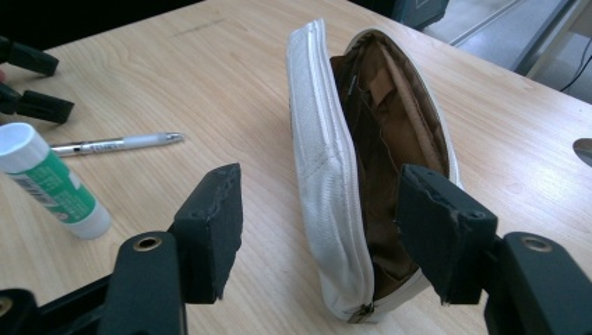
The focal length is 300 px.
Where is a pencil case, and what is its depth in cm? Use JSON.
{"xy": [369, 126], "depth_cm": 23.5}
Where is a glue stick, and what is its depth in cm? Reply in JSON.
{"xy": [31, 164], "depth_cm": 16.4}
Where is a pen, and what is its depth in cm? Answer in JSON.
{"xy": [151, 140], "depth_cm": 28.4}
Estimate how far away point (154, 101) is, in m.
0.331
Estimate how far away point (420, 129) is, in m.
0.170
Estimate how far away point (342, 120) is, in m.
0.146
